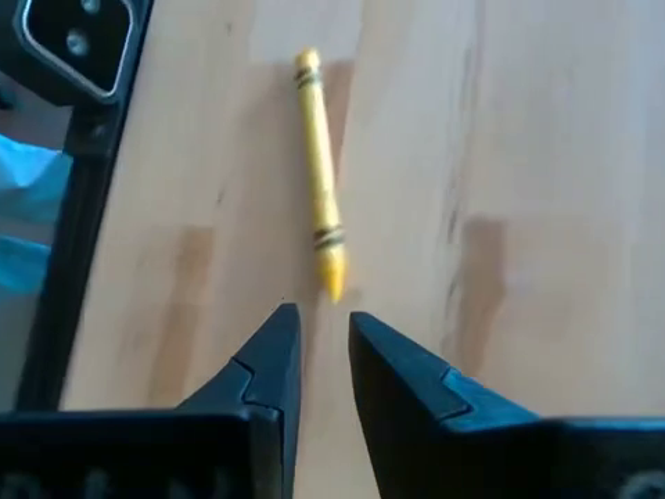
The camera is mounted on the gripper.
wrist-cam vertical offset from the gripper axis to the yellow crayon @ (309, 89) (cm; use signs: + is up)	5
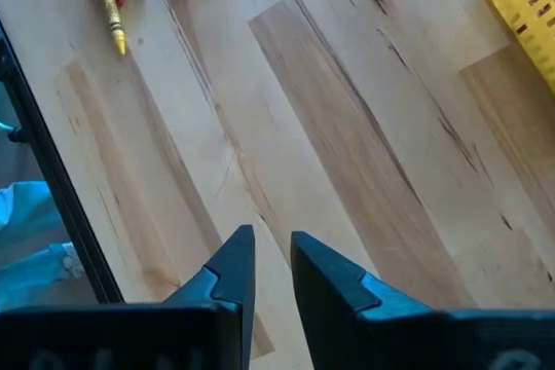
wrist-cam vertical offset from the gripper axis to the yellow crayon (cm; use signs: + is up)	8
